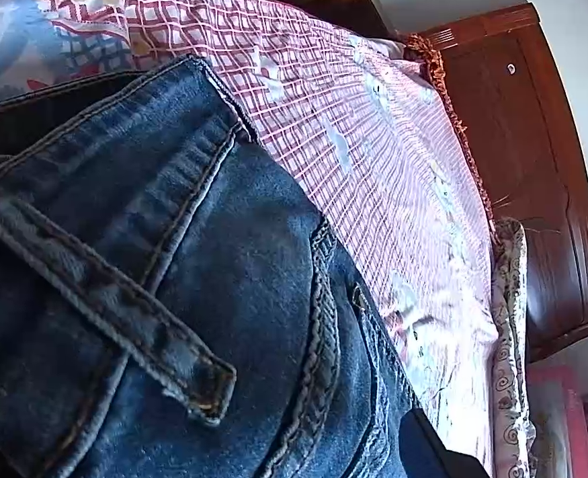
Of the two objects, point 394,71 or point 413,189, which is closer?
point 413,189

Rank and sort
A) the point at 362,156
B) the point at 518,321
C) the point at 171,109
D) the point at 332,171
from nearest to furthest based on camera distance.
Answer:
the point at 171,109, the point at 332,171, the point at 362,156, the point at 518,321

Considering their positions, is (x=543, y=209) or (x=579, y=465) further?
(x=543, y=209)

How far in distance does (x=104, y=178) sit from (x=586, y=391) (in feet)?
9.677

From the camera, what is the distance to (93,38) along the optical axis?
13.5 centimetres

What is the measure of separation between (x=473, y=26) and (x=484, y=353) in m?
1.308

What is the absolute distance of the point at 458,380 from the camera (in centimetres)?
56.4

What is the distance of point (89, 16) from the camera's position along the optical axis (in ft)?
0.441

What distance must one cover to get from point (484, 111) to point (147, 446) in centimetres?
185.5

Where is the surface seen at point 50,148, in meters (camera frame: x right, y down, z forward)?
(-0.060, -0.025, 0.090)

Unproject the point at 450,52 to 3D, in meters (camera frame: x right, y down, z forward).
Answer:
(0.646, -0.808, 1.534)

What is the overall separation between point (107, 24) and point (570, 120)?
6.482 feet

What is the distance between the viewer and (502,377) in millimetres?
1024

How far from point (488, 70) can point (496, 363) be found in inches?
47.61

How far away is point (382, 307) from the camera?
322 millimetres

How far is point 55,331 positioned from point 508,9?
193.7cm

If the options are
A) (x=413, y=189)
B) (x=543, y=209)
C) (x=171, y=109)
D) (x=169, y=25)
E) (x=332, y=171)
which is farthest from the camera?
(x=543, y=209)

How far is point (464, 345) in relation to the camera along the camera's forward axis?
0.677 meters

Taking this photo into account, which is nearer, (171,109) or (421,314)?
(171,109)

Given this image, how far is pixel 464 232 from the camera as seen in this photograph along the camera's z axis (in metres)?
1.025

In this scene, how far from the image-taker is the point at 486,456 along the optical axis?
2.369ft

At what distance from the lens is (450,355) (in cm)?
54.2

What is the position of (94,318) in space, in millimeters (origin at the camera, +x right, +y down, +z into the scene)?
(-38, 14, 70)
